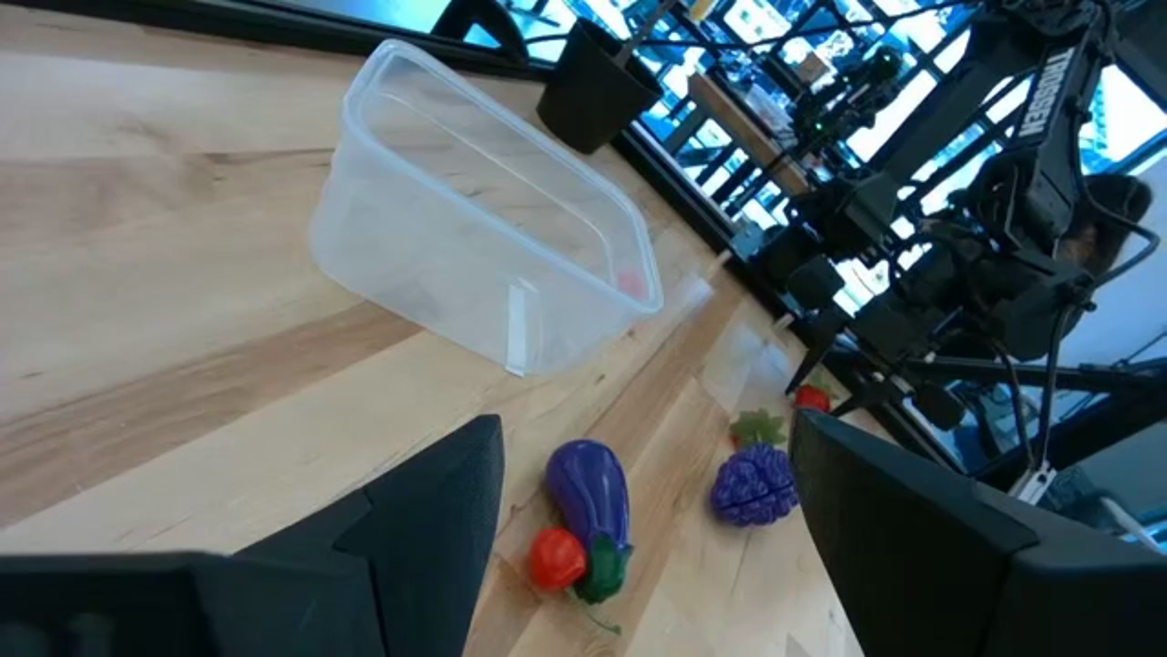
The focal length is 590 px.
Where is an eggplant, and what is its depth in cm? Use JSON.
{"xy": [586, 473], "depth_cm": 27.9}
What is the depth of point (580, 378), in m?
0.371
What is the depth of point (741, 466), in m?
0.372
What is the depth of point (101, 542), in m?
0.165
